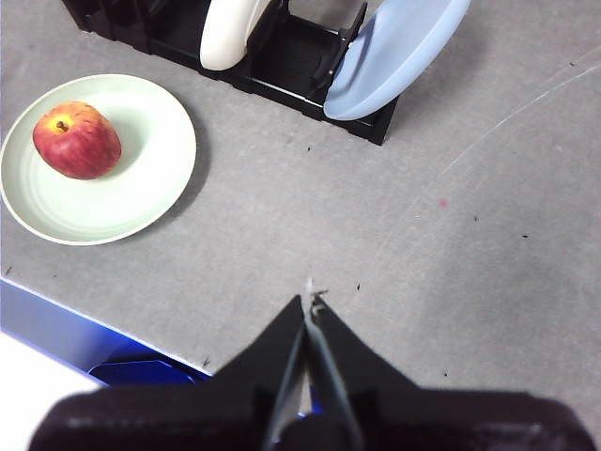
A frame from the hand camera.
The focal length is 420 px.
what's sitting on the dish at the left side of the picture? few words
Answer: a red apple
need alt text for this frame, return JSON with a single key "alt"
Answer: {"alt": "Wrist camera view of a red apple on a pale plate, with a black rack holding dishes at the top and a dark gripper at the bottom"}
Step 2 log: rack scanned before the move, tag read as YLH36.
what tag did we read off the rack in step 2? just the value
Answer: YLH36
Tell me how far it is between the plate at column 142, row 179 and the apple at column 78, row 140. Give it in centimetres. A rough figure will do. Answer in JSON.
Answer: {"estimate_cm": 7}
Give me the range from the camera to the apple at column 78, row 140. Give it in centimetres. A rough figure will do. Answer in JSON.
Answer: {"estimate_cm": 40}
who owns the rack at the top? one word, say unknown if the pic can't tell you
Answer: Unknown
